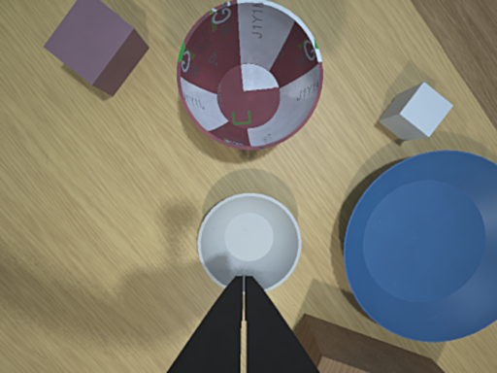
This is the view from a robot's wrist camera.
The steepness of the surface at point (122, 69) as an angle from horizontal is 90°.
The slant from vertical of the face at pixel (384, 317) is 51°.
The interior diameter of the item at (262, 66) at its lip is 116 millimeters.
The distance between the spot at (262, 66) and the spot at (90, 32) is 164 millimeters.
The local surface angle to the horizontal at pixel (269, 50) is 63°.
